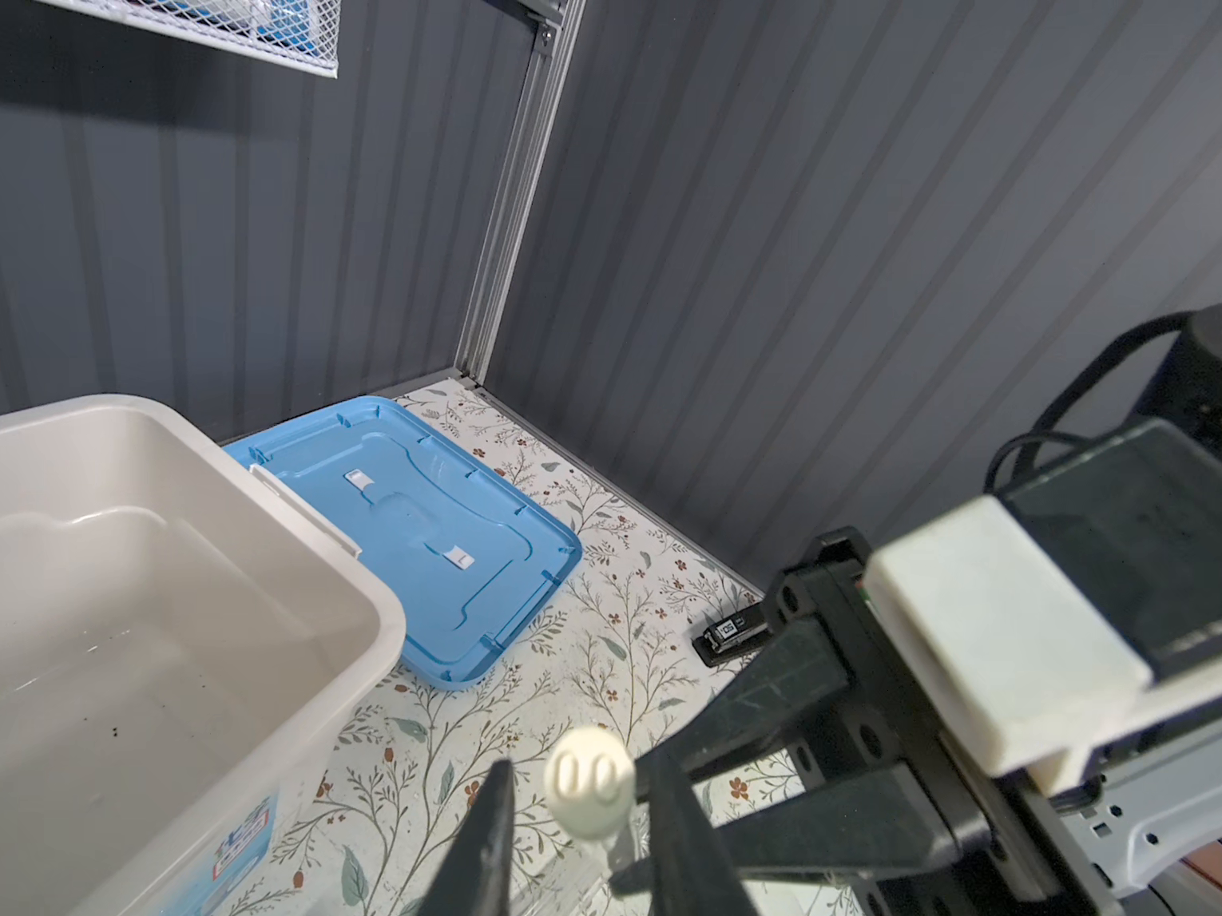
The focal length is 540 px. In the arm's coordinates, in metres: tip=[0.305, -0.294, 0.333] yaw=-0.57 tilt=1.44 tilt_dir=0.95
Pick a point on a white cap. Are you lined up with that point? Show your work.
White cap: pixel (589, 773)
Spot straight below the gripper: (576, 789)
Error right in the image ≈ -0.002 m
Error up in the image ≈ -0.004 m
Image right, in the arm's axes = (cos(yaw), sin(yaw)) = (cos(-0.57), sin(-0.57)) = (0.842, -0.540)
Image up, in the arm's axes = (-sin(yaw), cos(yaw)) = (0.540, 0.842)
Move = error right × image right + error up × image up = -0.002 × (0.842, -0.540) + (-0.004) × (0.540, 0.842) = (-0.004, -0.002) m
New position = tip + move = (0.305, -0.294) + (-0.004, -0.002) = (0.301, -0.296) m
Length of the move = √((-0.004)² + (-0.002)²) = 0.004 m
Lined up (within 0.02 m)? 0.004 < 0.02, so yes
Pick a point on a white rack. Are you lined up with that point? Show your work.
White rack: pixel (279, 31)
Spot straight below the gripper: (576, 789)
Error right in the image ≈ -0.198 m
Error up in the image ≈ 0.347 m
Image right, in the arm's axes = (cos(yaw), sin(yaw)) = (cos(-0.57), sin(-0.57)) = (0.842, -0.540)
Image up, in the arm's axes = (-sin(yaw), cos(yaw)) = (0.540, 0.842)
Move = error right × image right + error up × image up = -0.198 × (0.842, -0.540) + 0.347 × (0.540, 0.842) = (0.021, 0.399) m
New position = tip + move = (0.305, -0.294) + (0.021, 0.399) = (0.326, 0.105) m
Length of the move = √(0.021² + 0.399²) = 0.400 m
Lined up (within 0.02 m)? 0.400 ≥ 0.02, so no
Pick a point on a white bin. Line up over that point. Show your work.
White bin: pixel (104, 640)
Spot straight below the gripper: (576, 789)
Error right in the image ≈ -0.242 m
Error up in the image ≈ 0.203 m
Image right, in the arm's axes = (cos(yaw), sin(yaw)) = (cos(-0.57), sin(-0.57)) = (0.842, -0.540)
Image up, in the arm's axes = (-sin(yaw), cos(yaw)) = (0.540, 0.842)
Move = error right × image right + error up × image up = -0.242 × (0.842, -0.540) + 0.203 × (0.540, 0.842) = (-0.094, 0.302) m
New position = tip + move = (0.305, -0.294) + (-0.094, 0.302) = (0.211, 0.008) m
Length of the move = √((-0.094)² + 0.302²) = 0.316 m
Lined up already (within 0.02 m)? 0.316 ≥ 0.02, so no
